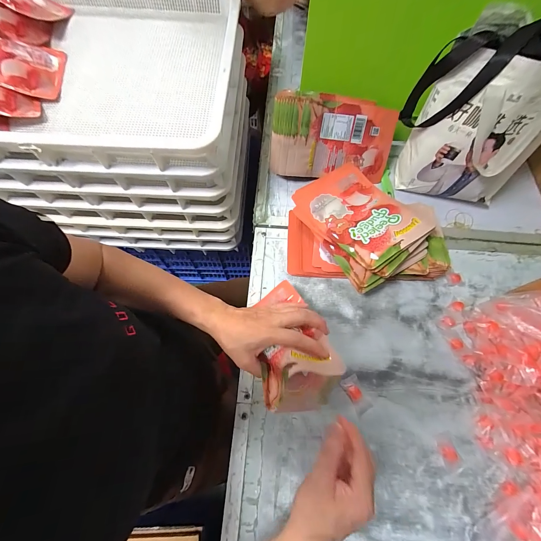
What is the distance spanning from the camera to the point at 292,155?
58.7cm

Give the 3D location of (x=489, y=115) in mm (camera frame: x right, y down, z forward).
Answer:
(370, -261, 442)

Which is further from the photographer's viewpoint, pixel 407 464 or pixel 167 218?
pixel 167 218

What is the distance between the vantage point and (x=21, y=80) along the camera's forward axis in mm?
487

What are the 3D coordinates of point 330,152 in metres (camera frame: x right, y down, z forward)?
(0.138, -0.272, 0.606)

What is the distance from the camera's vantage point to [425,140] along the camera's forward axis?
0.526 meters

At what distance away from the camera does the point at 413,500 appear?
40.1cm

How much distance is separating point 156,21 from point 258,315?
735mm

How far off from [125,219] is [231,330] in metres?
0.476

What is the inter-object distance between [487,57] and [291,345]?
1.722ft

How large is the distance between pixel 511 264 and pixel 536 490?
0.404 meters

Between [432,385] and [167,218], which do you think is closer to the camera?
[432,385]

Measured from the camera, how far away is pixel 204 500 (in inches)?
24.13

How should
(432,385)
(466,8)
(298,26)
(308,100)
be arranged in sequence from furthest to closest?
(298,26) → (466,8) → (308,100) → (432,385)

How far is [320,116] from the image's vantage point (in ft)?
1.859

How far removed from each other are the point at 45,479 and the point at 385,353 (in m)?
0.536

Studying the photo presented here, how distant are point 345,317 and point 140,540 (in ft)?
1.991

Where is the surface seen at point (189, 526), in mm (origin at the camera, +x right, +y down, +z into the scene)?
(-172, 542, 554)

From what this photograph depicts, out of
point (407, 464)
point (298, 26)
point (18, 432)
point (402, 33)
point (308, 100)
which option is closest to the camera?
point (18, 432)

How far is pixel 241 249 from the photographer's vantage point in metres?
0.896

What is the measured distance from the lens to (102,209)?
0.603 m

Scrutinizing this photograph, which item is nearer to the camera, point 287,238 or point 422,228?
point 422,228

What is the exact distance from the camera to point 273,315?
0.379 meters
